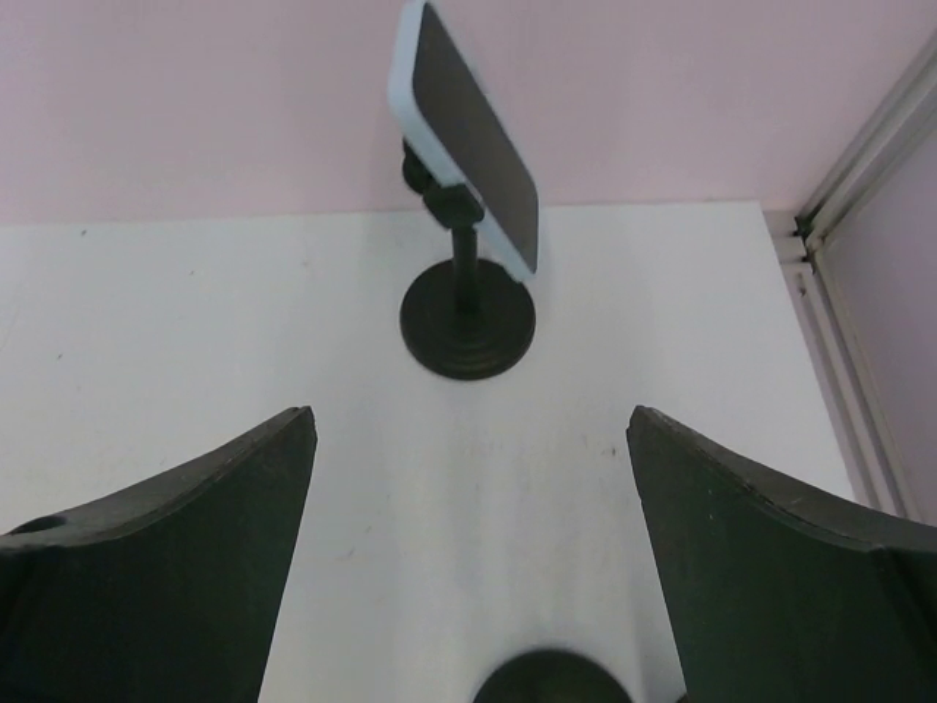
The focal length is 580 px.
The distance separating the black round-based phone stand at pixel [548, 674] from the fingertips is 28.1 centimetres.
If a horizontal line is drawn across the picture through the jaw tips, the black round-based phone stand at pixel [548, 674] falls below it.
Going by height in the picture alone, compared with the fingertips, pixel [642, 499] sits lower.
